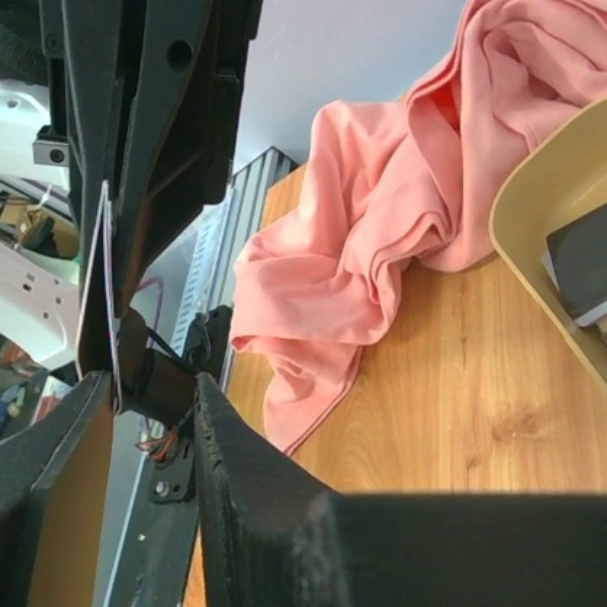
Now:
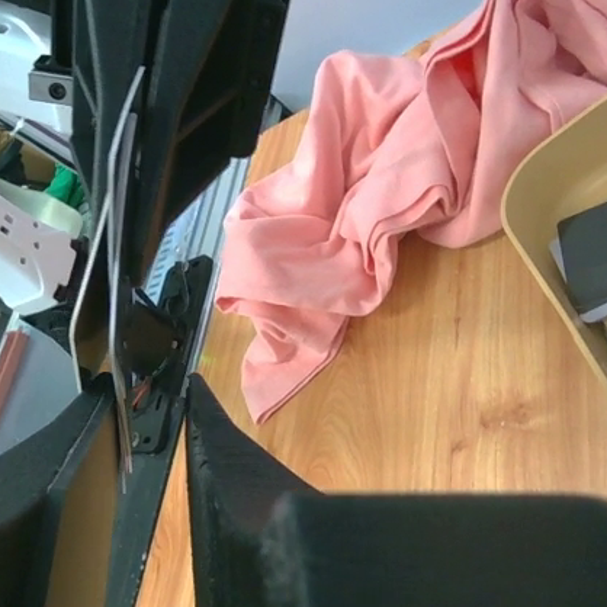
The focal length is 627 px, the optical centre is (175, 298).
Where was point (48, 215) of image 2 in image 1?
[76, 282]
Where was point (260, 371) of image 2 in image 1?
[281, 409]
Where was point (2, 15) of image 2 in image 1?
[12, 92]
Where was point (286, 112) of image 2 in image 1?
[294, 165]
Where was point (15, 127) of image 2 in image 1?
[40, 200]
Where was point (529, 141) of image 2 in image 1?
[509, 162]
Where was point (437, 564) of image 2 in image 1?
on the gripper
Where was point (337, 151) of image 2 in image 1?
[338, 193]
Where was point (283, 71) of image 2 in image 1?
[288, 128]
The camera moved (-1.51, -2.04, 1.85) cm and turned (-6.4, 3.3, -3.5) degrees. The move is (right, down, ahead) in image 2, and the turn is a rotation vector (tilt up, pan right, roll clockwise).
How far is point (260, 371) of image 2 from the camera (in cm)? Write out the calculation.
Match in image 1: (281, 409)
Lens distortion: small
Without the rotation = (281, 409) rotated by (6.4, -3.3, 3.5) degrees = (238, 342)
Disparity in y = 342 − 371 = -29 px
Pixels from centre = 342 − 298 = 44 px
Depth = (focal length × move down − pixels from centre × move ahead) / disparity = (627 × (-2.04) − 44 × 1.85) / (-29) = (-1279.08 − 81.4) / (-29) = -1360.48 / (-29) = 46.9 cm
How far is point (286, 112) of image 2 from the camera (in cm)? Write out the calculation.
Match in image 1: (294, 165)
Lens distortion: small
Without the rotation = (294, 165) rotated by (6.4, -3.3, 3.5) degrees = (270, 98)
Disparity in x = 270 − 286 = -16 px
Pixels from centre = 270 − 175 = 95 px
Depth = (focal length × move right − pixels from centre × move ahead) / disparity = (627 × (-1.51) − 95 × 1.85) / (-16) = (-946.77 − 175.75) / (-16) = -1122.52 / (-16) = 70.2 cm
